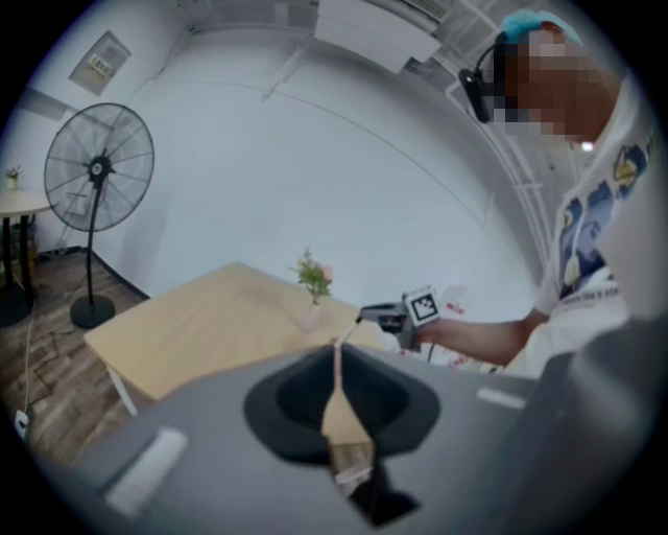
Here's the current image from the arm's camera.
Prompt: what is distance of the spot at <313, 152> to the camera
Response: The distance from the camera to the spot at <313, 152> comes out to 100.6 centimetres.

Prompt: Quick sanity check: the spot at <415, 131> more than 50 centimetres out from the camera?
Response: Yes

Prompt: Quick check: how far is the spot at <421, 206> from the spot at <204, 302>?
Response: The spot at <421, 206> and the spot at <204, 302> sit about 163.1 centimetres from each other.

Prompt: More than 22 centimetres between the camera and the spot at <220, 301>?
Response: Yes

